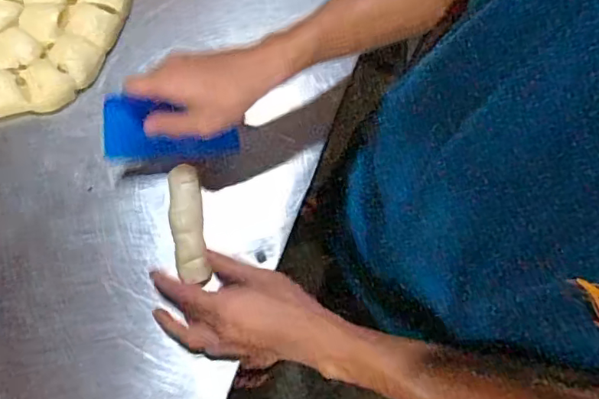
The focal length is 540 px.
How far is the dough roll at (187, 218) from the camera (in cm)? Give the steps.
Opposite edges: (179, 164), (195, 285)
Physical size ≈ 12.5 cm
Size in the image = √((195 − 179)² + (285 − 164)²) = 122 px
Depth = focal length × physical size ÷ size in the image = 540 × 12.5 ÷ 122 = 55.3 cm
